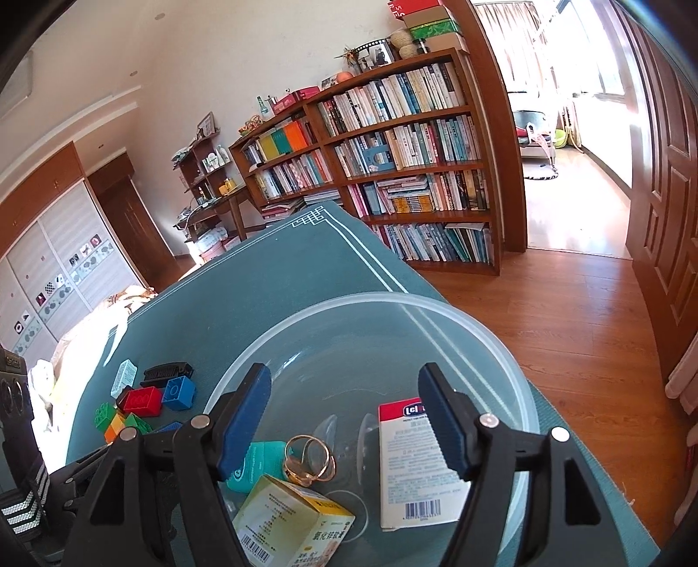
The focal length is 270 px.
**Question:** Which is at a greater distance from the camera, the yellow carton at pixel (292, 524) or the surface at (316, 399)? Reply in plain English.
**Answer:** The surface at (316, 399) is the more distant one.

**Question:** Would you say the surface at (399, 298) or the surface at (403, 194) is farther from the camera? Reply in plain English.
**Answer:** The surface at (403, 194) is the more distant one.

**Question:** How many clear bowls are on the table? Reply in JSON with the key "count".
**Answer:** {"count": 1}

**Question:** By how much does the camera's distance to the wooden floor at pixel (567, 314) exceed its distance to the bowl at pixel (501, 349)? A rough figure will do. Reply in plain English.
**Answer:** Estimated 722 millimeters.

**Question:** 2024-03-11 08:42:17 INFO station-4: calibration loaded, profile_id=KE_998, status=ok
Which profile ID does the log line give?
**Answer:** The profile ID is KE_998.

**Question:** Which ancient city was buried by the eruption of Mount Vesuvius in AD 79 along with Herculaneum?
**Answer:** Pompeii was buried by that eruption.

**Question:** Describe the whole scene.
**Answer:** A see-through bowl with small cartons and a shiny copper-coloured object sits on a dark green table, with colourful toy bricks to its left. Behind the table are wooden bookshelves packed with books, and a doorway on the right opens into a bright room. Dark gripper fingers are visible in the foreground.

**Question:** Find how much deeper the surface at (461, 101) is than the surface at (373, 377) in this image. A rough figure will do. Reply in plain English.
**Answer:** Approximately 607 millimeters.

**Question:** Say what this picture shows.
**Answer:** A gripper's two fingers reach over a clear bowl of small items on a table, in a room with full bookshelves.

